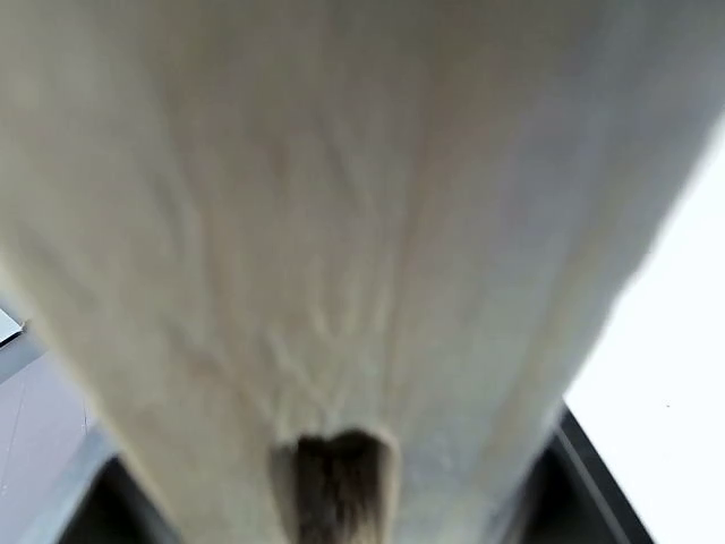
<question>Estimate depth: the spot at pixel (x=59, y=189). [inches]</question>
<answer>1.4</answer>
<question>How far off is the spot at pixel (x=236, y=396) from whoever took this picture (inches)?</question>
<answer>2.1</answer>
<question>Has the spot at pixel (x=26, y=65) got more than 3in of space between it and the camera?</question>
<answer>no</answer>
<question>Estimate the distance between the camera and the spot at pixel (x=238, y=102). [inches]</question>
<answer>1.4</answer>
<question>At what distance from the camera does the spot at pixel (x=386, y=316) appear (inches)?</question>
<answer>1.9</answer>
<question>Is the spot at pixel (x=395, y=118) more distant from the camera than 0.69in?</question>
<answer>yes</answer>
